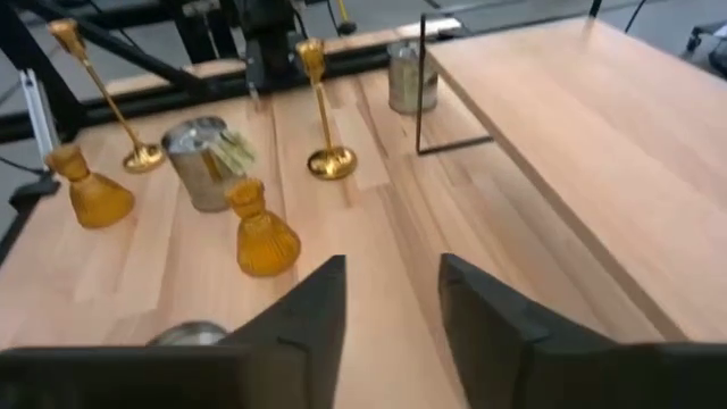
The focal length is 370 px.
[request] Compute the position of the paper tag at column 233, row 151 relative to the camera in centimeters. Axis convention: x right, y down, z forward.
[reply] (-14.3, -6.2, 41.4)
